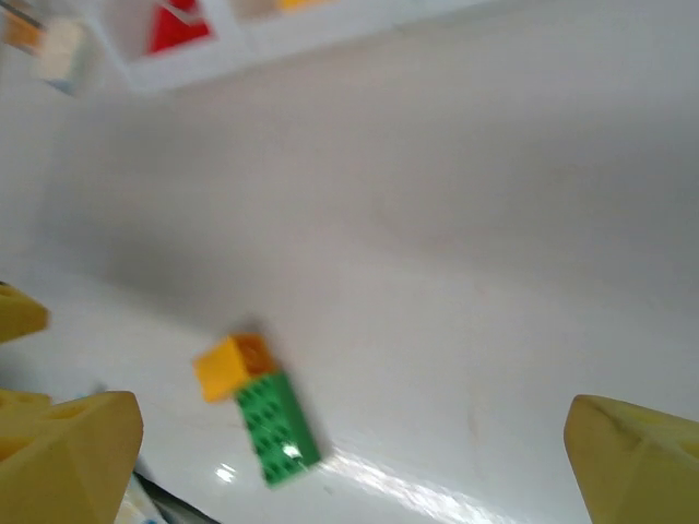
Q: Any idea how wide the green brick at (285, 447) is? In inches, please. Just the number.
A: 1.4
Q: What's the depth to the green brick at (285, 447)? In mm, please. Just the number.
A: 260
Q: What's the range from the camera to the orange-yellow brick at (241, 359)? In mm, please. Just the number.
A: 271
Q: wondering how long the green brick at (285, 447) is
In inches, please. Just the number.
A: 2.4
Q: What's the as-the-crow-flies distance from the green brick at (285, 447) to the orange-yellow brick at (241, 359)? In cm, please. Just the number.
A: 6.0
